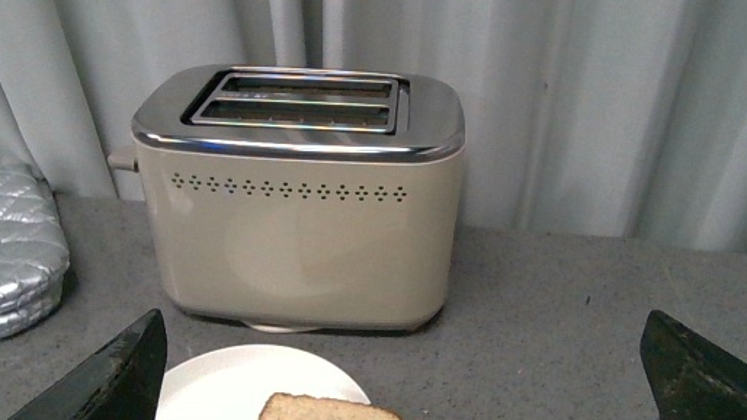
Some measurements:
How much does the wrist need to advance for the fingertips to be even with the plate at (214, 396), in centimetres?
22.5 centimetres
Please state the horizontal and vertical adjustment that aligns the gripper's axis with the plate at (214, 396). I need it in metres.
0.107 metres to the left / 0.279 metres down
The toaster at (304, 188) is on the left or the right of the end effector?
left
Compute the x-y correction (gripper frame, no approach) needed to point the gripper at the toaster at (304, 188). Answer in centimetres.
3.8 centimetres to the left / 13.0 centimetres down
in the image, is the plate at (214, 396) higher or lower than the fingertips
lower
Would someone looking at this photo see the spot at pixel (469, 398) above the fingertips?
no
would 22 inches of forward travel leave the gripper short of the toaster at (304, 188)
no
